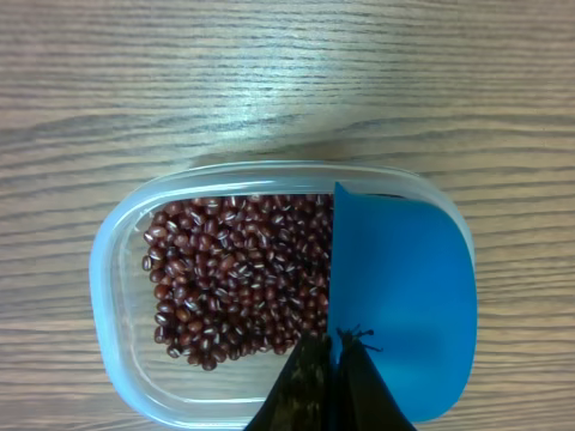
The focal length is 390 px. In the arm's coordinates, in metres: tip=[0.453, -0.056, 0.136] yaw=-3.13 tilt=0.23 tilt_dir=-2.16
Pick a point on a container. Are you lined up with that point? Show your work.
Container: pixel (157, 393)
Going straight down, the gripper lands at: (332, 327)
Offset right in the image ≈ -0.073 m
Offset up in the image ≈ -0.063 m
Image right, in the arm's axes = (cos(yaw), sin(yaw)) = (cos(-3.13), sin(-3.13)) = (-1.000, -0.012)
Image up, in the arm's axes = (-sin(yaw), cos(yaw)) = (0.012, -1.000)
Move = offset right * image right + offset up * image up = -0.073 * (-1.000, -0.012) + (-0.063) * (0.012, -1.000) = (0.072, 0.064) m
New position = tip + move = (0.453, -0.056) + (0.072, 0.064) = (0.525, 0.008) m
Distance to move = sqrt(0.072^2 + 0.064^2) = 0.096 m
Lined up (within 0.02 m)? 0.096 >= 0.02, so no
